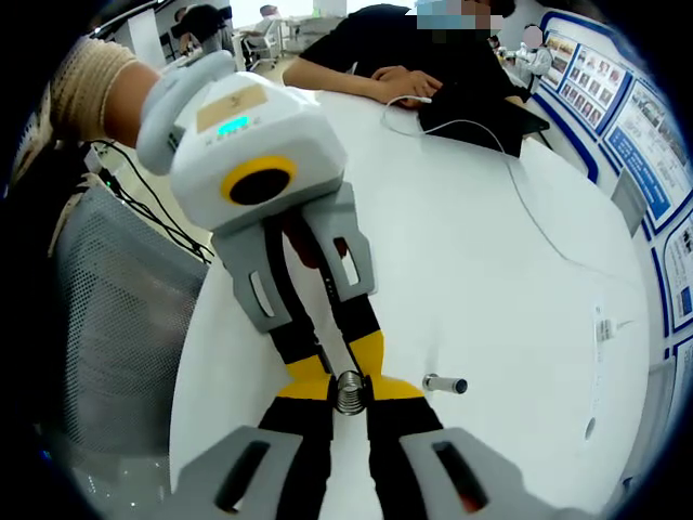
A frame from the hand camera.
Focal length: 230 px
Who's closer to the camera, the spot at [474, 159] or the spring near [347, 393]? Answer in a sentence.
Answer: The spot at [474, 159] and the spring near [347, 393] differ in depth, and the closer of them is the spring near [347, 393].
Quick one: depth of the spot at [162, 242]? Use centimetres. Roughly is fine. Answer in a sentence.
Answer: The depth of the spot at [162, 242] is 17 centimetres.
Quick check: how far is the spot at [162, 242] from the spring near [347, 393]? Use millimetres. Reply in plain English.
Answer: Straight-line distance, the spot at [162, 242] to the spring near [347, 393]: 213 millimetres.
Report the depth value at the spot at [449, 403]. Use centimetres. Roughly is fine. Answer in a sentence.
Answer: Along the camera's viewing axis, the spot at [449, 403] is 17 centimetres out.
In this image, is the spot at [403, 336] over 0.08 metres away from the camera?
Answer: Yes
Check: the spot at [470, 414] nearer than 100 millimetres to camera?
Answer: No
